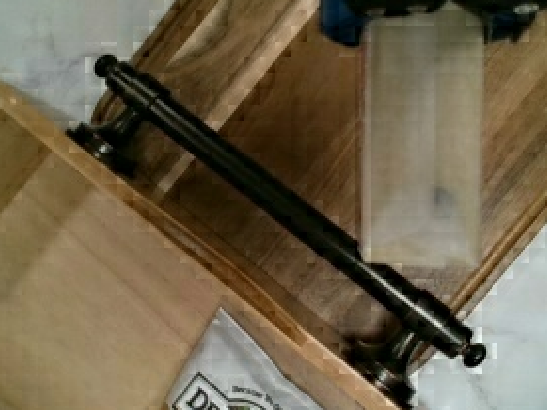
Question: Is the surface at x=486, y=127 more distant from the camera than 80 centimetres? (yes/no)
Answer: No

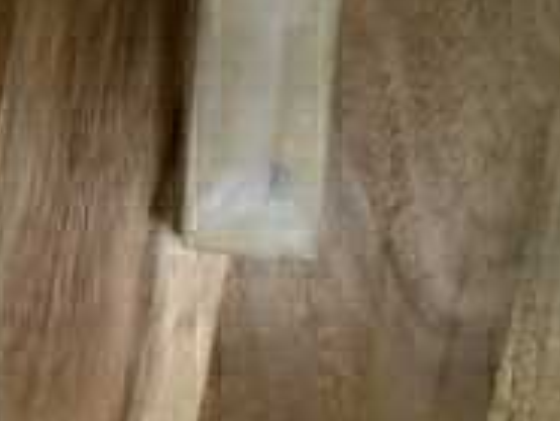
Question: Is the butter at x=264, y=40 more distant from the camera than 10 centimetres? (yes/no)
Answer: Yes

